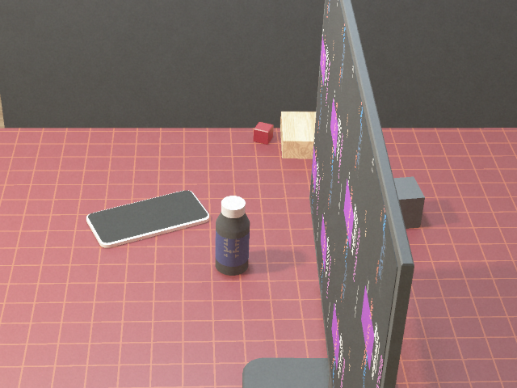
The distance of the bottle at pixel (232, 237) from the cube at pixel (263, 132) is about 0.33 m.
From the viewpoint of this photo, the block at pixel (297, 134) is 1.53 m away.
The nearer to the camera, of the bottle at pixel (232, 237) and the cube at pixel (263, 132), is the bottle.
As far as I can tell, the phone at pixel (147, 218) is 1.38 m from the camera.
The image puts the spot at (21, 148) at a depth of 1.53 m.
